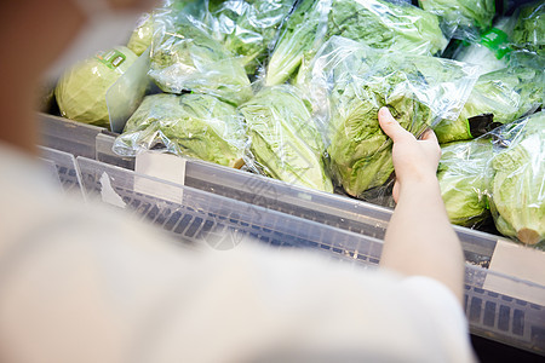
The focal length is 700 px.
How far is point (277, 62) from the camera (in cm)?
125.0
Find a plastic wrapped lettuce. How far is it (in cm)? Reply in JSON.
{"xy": [373, 90], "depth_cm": 104.1}
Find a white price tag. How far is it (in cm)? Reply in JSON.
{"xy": [160, 172], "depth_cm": 107.3}
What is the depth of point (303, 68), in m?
1.218
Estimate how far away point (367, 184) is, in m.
1.057
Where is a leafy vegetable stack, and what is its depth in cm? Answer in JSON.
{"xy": [286, 137], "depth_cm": 109.7}
